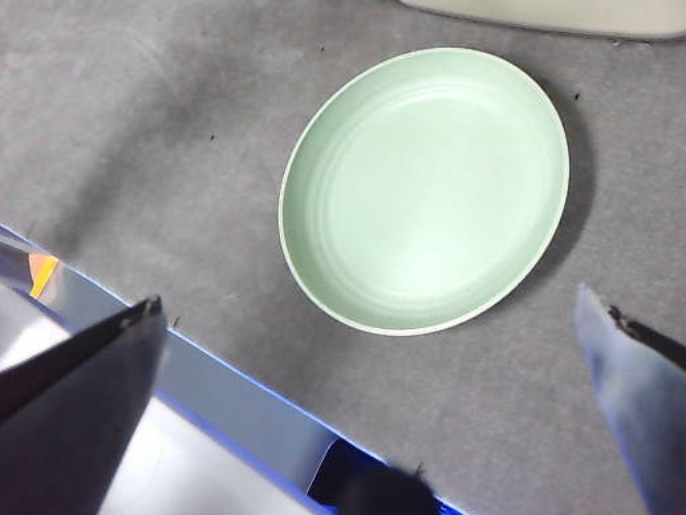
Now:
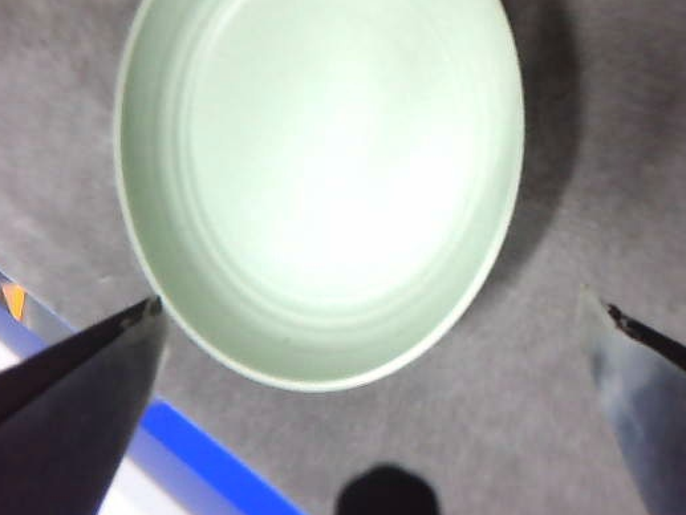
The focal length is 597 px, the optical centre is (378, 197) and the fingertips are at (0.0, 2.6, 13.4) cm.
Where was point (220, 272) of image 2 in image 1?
[337, 277]
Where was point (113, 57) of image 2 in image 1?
[274, 146]
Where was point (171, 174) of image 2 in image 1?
[314, 216]
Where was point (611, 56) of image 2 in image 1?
[612, 152]
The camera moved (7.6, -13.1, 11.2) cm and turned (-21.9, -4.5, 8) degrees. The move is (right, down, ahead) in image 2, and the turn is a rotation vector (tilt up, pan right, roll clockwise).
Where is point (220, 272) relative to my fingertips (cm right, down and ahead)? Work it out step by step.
Match in image 1: (337, 277)
Lens distortion: small
Corrected for the turn = (337, 277) rotated by (21.9, 4.5, -8) degrees = (379, 48)
Disparity in y = 48 - 272 = -224 px
Pixels from centre = 48 - 197 = -149 px
Depth = (focal length * move down - pixels from centre * move ahead) / disparity = (597 * (-13.1) - (-149) * 11.2) / (-224) = (-7820.7 - (-1668.8)) / (-224) = -6151.9 / (-224) = 27.5 cm
Right of the camera = (x - centre x) * depth / focal length = (220 - 378) * 27.5 / 597 = -7.3 cm
Down from the camera = (y - centre y) * depth / focal length = (272 - 197) * 27.5 / 597 = 3.5 cm
Offset = (right, down, depth) - fingertips = (-7.3, 3.5, 27.5) - (0.0, 2.6, 13.4) = (-7.3, 0.9, 14.1) cm
Between the fingers? no
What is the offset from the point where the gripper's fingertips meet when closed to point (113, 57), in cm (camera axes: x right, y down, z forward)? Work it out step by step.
Match in image 1: (274, 146)
Lens distortion: small
Corrected for the turn = (274, 146) rotated by (21.9, 4.5, -8) degrees = (290, -87)
Disparity in x = 290 - 113 = 177 px
Pixels from centre = 290 - 378 = -88 px
Depth = (focal length * move right - pixels from centre * move ahead) / disparity = (597 * 7.6 - (-88) * 11.2) / 177 = (4537.2 - (-985.6)) / 177 = 5522.8 / 177 = 31.2 cm
Right of the camera: about -13.7 cm
Down from the camera: about -7.2 cm
Offset = (right, down, depth) - fingertips = (-13.7, -7.2, 31.2) - (0.0, 2.6, 13.4) = (-13.7, -9.8, 17.8) cm
Between the fingers? no
